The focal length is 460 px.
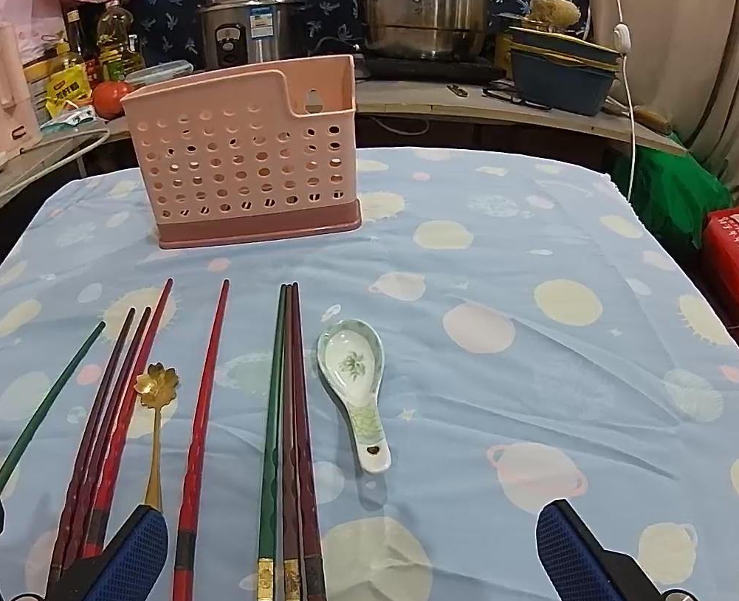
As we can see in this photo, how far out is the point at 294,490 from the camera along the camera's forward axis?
19.7 cm

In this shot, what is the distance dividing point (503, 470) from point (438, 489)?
35 millimetres

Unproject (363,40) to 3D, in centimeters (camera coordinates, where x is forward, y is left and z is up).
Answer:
(90.2, 0.8, 58.6)

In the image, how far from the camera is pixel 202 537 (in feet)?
0.589

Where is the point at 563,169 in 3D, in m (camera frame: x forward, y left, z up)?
(0.554, -0.255, 0.182)

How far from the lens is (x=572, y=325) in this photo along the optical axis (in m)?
0.295

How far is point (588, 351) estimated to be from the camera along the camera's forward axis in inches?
10.77

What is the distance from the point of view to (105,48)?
86.5 cm

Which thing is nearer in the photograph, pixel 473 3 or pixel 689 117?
pixel 473 3

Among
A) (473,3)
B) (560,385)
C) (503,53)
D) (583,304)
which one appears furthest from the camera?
(503,53)

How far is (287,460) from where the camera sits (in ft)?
0.687

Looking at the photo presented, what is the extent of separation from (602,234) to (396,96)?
1.548ft

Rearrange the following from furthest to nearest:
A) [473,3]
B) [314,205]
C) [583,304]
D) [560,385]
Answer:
1. [473,3]
2. [314,205]
3. [583,304]
4. [560,385]

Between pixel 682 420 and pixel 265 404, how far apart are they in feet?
0.830

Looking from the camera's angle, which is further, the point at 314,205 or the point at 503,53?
the point at 503,53

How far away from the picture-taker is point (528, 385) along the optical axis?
251mm

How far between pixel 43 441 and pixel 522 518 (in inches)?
10.85

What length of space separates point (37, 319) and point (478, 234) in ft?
1.280

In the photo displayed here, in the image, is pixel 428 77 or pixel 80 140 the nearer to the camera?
pixel 80 140

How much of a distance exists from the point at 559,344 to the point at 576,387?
0.122 feet

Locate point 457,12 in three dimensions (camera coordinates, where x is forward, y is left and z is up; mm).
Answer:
(777, -176, 587)

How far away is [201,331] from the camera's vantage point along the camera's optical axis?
0.969 ft

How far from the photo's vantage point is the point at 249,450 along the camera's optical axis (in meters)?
0.220
